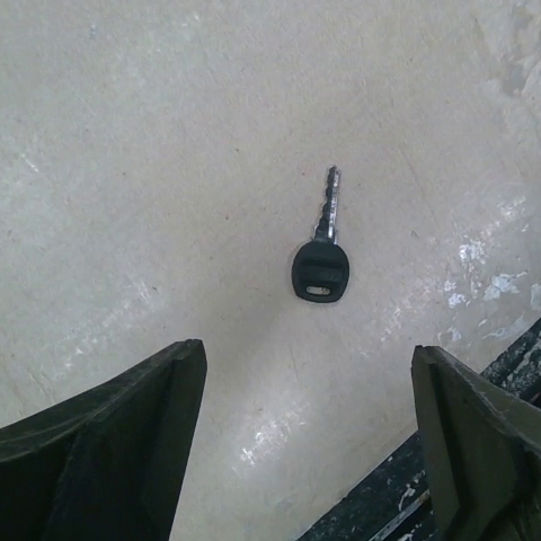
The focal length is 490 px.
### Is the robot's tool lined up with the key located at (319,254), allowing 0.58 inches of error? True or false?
False

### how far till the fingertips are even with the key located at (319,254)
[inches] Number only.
3.0

